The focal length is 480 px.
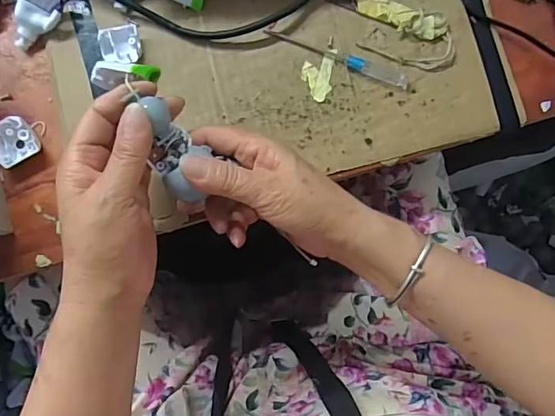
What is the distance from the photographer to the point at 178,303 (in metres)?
0.575

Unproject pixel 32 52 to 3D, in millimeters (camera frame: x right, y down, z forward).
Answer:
(-200, -127, 405)

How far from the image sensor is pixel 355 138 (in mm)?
395

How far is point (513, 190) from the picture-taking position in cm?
86.2

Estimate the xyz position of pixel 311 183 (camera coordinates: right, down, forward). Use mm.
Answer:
(22, -16, 305)

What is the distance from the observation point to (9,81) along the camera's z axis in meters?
0.401

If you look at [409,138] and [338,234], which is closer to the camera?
[338,234]

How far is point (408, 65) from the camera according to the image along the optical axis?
1.305 ft

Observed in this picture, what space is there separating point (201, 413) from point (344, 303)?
0.170 m

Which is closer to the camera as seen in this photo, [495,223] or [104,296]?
[104,296]

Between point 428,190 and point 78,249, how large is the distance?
30.9cm

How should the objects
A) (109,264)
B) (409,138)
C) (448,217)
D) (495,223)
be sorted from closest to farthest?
(109,264) → (409,138) → (448,217) → (495,223)

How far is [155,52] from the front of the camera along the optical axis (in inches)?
15.69

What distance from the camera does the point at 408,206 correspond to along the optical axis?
0.448m

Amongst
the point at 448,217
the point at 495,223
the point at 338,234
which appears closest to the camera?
the point at 338,234

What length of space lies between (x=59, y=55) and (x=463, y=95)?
33.0 centimetres

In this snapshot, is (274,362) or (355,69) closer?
(355,69)

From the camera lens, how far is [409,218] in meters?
0.447

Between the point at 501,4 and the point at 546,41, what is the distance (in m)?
0.050

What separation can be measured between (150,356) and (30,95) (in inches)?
9.66

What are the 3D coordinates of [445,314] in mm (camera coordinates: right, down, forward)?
(110, 70, 312)

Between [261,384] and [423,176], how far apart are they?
0.246 metres

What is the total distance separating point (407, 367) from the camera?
432 millimetres
